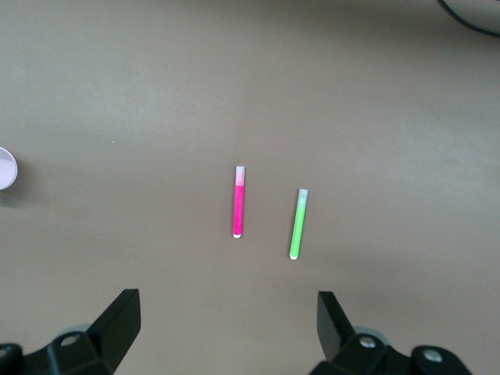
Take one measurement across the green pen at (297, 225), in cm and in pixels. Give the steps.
Physical size ~ 13.0 cm
Edges: (293, 258), (303, 189)
Size in the image = sqrt((303 - 293)**2 + (258 - 189)**2) = 70 px
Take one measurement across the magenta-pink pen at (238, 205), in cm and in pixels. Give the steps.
Physical size ~ 13.2 cm
Edges: (237, 237), (240, 166)
Size in the image = sqrt((240 - 237)**2 + (237 - 166)**2) = 71 px
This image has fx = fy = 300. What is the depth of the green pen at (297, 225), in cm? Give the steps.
Depth = focal length * physical size / size in the image = 300 * 13.0 / 70 = 55.7 cm
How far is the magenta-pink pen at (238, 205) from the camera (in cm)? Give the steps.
Depth = focal length * physical size / size in the image = 300 * 13.2 / 71 = 55.8 cm
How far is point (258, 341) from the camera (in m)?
0.585
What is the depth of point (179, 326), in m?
0.584
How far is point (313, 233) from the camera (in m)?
0.568
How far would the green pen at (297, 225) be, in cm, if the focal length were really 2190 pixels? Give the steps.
Depth = focal length * physical size / size in the image = 2190 * 13.0 / 70 = 406.7 cm
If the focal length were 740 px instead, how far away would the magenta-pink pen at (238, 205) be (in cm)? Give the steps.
Depth = focal length * physical size / size in the image = 740 * 13.2 / 71 = 137.6 cm
